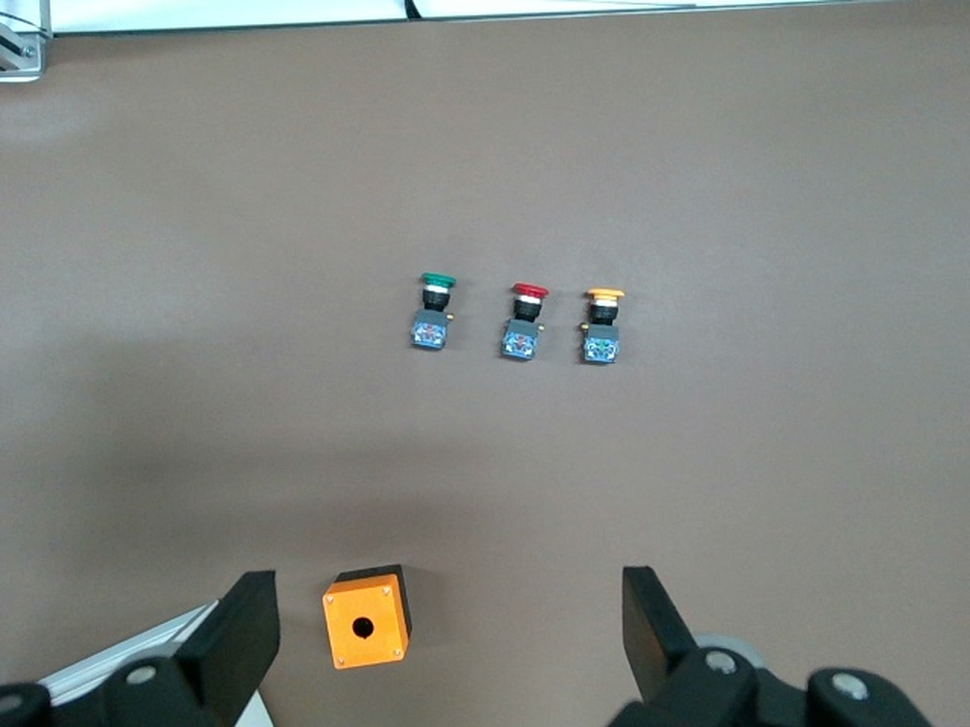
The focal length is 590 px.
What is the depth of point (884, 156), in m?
0.626
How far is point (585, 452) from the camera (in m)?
0.641
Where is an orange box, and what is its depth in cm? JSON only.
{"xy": [366, 605], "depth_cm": 58.6}
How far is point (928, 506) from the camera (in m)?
0.633
